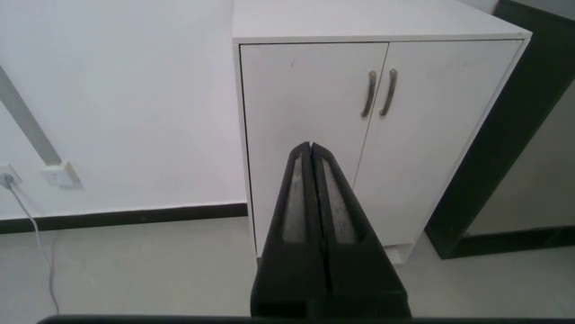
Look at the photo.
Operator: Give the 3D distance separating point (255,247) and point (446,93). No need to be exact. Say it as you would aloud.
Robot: sixty centimetres
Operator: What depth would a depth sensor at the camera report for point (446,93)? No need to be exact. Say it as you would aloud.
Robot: fifty-seven centimetres
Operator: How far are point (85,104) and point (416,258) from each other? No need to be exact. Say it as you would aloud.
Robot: one hundred fifteen centimetres
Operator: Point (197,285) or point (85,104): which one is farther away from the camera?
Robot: point (197,285)
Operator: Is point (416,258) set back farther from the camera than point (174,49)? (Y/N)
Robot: Y
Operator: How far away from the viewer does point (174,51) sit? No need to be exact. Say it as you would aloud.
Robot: seventy-two centimetres
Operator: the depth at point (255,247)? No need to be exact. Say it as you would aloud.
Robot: eighty-three centimetres
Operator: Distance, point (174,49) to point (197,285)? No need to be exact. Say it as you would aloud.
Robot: seventy-two centimetres
